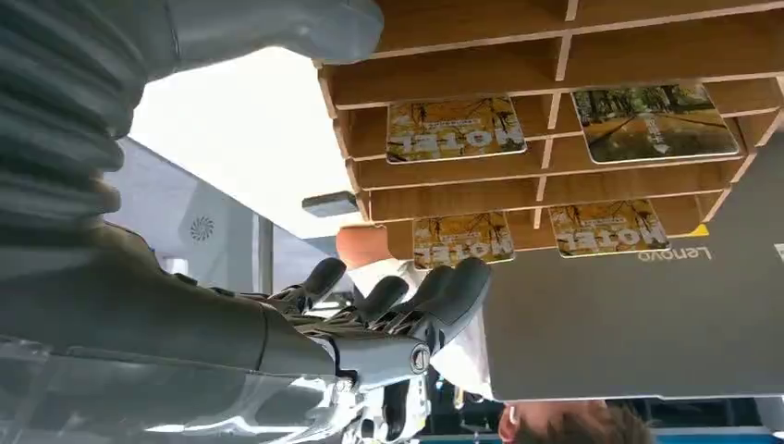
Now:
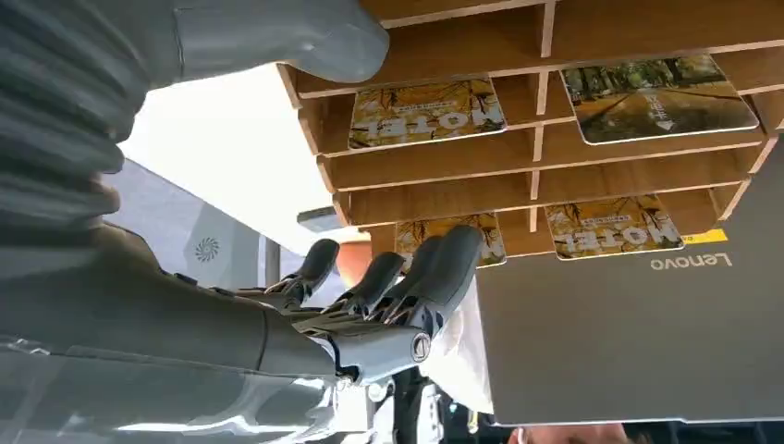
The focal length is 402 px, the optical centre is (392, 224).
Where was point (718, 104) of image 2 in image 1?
[707, 130]
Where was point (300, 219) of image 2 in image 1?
[305, 205]
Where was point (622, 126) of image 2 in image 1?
[624, 147]
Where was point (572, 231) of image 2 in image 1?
[573, 231]
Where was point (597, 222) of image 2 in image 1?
[595, 223]
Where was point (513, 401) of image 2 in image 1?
[512, 379]
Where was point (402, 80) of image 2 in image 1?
[431, 96]
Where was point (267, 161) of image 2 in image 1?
[278, 150]
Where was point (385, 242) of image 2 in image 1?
[403, 238]
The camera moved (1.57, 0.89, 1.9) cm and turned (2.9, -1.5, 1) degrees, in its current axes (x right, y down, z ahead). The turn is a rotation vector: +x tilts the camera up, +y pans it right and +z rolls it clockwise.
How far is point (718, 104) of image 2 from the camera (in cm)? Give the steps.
Same point in image 1: (707, 130)
Lens distortion: small
With the camera's turn undone = (707, 130) rotated by (-2.9, 1.5, -1) degrees = (719, 144)
Shift in y = 144 − 104 = 40 px
Pixels from centre = 144 − 224 = -80 px
Depth = (focal length × move down − pixels from centre × move ahead) ÷ shift = (402 × 0.89 − (-80) × 1.9) ÷ 40 = (357.78 − (-152)) ÷ 40 = 509.78 ÷ 40 = 12.7 cm
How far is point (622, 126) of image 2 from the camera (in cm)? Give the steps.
Same point in image 1: (624, 147)
Lens distortion: small
With the camera's turn undone = (624, 147) rotated by (-2.9, 1.5, -1) degrees = (635, 163)
Shift in y = 163 − 126 = 37 px
Pixels from centre = 163 − 224 = -61 px
Depth = (focal length × move down − pixels from centre × move ahead) ÷ shift = (402 × 0.89 − (-61) × 1.9) ÷ 37 = (357.78 − (-115.9)) ÷ 37 = 473.68 ÷ 37 = 12.8 cm
